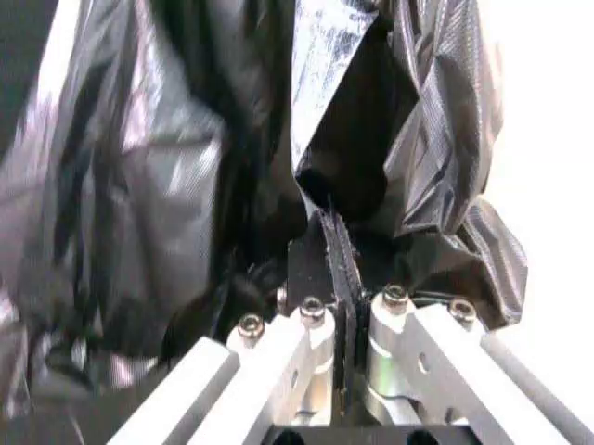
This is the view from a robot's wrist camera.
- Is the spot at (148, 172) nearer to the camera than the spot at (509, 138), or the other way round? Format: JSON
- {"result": "spot at (148, 172)"}
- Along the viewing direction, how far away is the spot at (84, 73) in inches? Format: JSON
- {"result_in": 6.1}
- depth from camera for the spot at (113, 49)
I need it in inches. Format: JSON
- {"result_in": 6.0}
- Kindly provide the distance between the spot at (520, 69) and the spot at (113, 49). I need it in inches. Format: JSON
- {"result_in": 8.8}
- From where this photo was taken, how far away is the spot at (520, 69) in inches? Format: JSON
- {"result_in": 6.8}
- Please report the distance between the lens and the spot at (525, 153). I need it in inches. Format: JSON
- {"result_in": 7.2}
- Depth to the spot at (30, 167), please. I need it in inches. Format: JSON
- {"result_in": 6.6}
